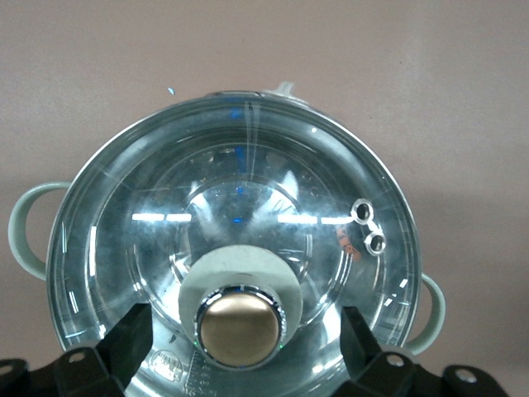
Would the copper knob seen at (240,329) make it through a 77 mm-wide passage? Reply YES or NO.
YES.

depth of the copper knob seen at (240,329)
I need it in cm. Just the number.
14.5

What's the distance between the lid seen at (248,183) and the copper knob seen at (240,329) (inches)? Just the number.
3.6

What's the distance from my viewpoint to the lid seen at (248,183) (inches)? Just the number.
8.0

